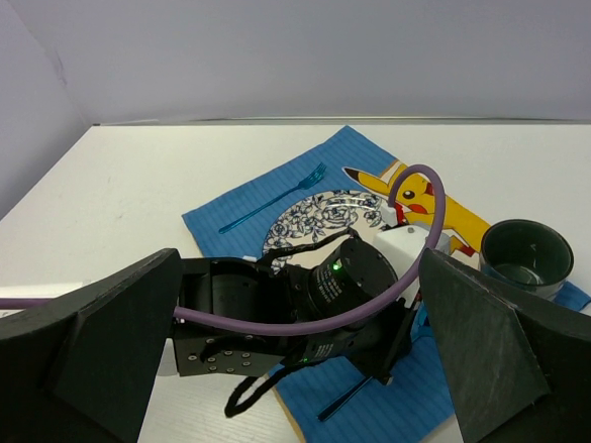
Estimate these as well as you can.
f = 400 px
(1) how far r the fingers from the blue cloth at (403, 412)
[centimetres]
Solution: 34.8
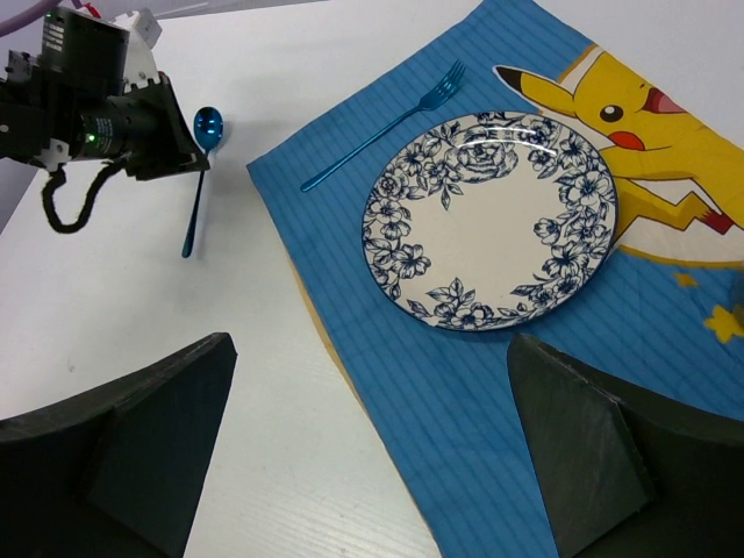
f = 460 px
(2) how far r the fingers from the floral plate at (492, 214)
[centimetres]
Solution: 29.0
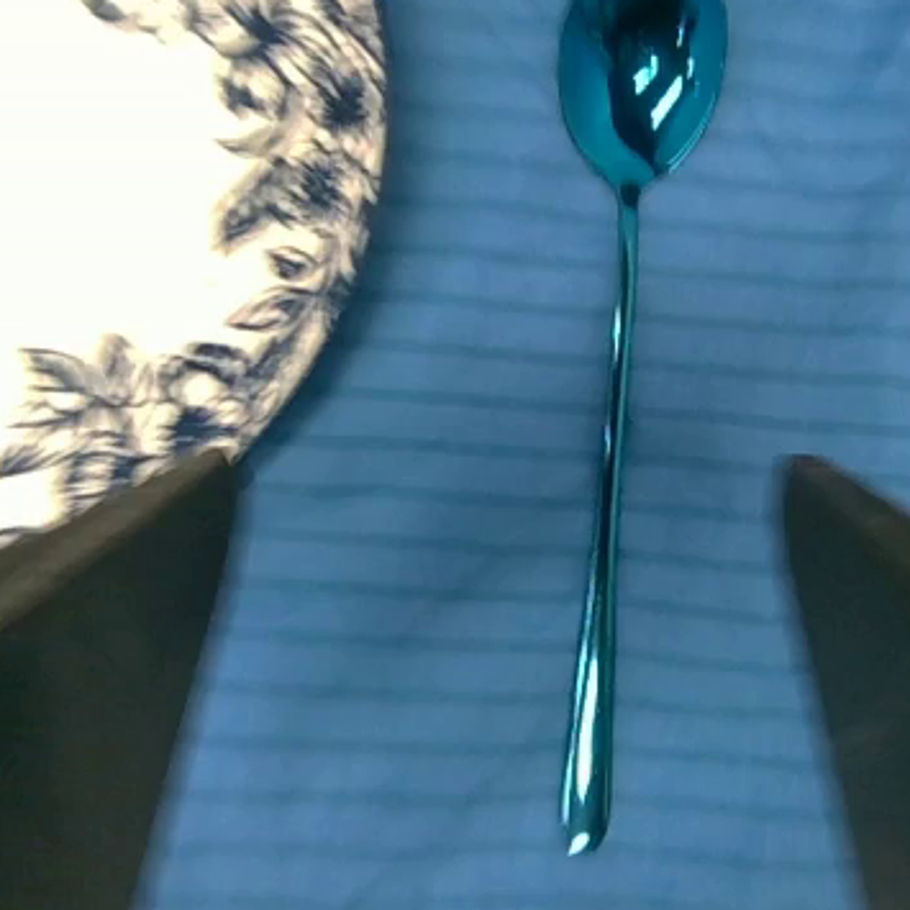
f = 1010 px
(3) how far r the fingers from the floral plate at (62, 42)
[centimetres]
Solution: 15.6
